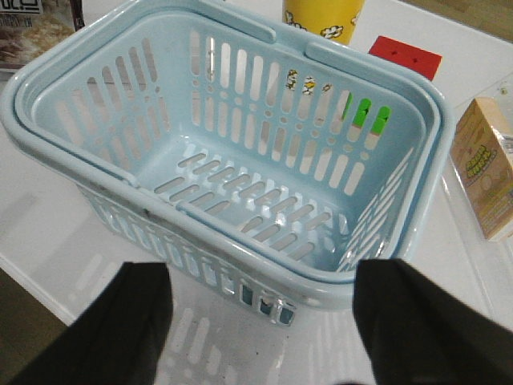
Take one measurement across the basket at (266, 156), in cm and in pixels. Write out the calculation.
Actual span: about 30.9 cm
Opposite edges: (16, 75), (419, 225)
Apparent span = sqrt((419 - 16)^2 + (225 - 75)^2) = 430 px
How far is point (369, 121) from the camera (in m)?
0.375
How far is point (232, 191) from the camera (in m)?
0.474
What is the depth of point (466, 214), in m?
0.484
